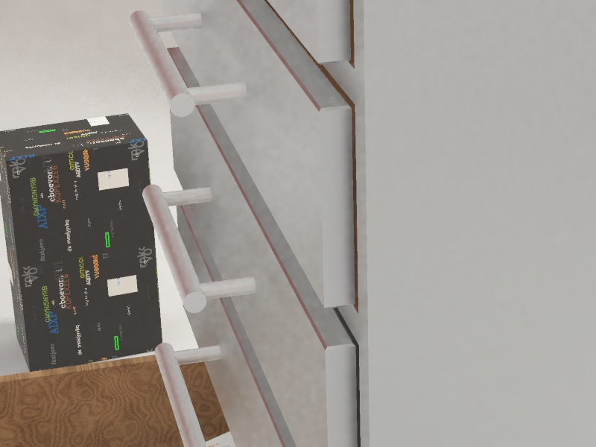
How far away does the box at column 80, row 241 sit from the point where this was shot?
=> Close to 113.7 cm.
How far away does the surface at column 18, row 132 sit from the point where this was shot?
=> Close to 114.5 cm.
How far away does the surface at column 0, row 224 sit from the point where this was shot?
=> Close to 142.1 cm.
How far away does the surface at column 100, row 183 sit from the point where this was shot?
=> Close to 112.5 cm.
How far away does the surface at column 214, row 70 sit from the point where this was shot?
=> Close to 76.9 cm.
